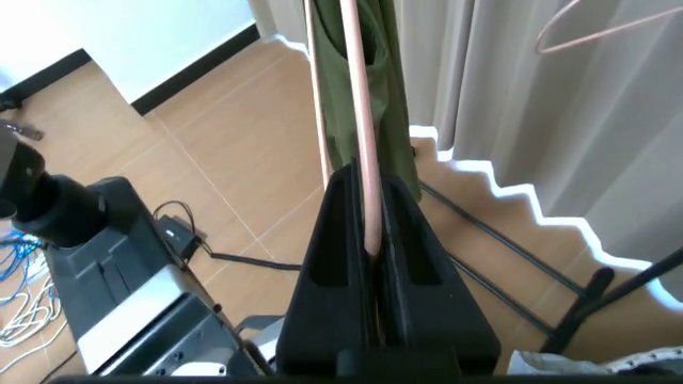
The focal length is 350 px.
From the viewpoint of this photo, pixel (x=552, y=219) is 109 cm away.
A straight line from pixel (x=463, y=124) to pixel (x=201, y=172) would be 106 cm long.
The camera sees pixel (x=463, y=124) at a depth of 110 cm.
